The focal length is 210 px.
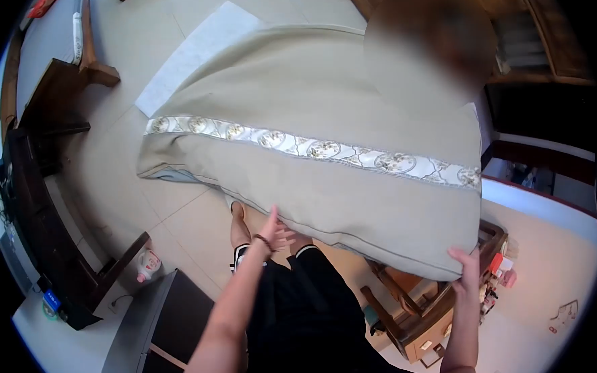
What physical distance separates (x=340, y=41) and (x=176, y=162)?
113.8 cm

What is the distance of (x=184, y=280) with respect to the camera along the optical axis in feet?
4.330

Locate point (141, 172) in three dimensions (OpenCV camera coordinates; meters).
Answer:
(-1.032, -0.081, 1.072)

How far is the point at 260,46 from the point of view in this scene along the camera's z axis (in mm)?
881

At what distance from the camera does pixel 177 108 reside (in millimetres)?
955

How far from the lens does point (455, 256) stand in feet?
0.982

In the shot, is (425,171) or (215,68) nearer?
(425,171)

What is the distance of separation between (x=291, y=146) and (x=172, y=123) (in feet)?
2.439

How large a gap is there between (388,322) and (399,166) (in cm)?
170.6

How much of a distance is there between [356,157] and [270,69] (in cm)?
70.8

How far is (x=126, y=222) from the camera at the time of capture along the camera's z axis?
3.919 feet

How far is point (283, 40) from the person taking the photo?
877 millimetres

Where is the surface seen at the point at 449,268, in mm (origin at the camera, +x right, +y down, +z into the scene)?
(289, 159, 295)

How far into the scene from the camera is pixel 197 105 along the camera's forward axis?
3.217 feet

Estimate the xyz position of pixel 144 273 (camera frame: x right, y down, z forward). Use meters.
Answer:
(-1.031, 0.600, 1.022)

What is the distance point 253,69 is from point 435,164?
0.955 meters

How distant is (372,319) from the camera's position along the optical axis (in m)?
1.588

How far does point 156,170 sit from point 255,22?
3.811 ft

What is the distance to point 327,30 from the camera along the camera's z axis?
83.0 centimetres
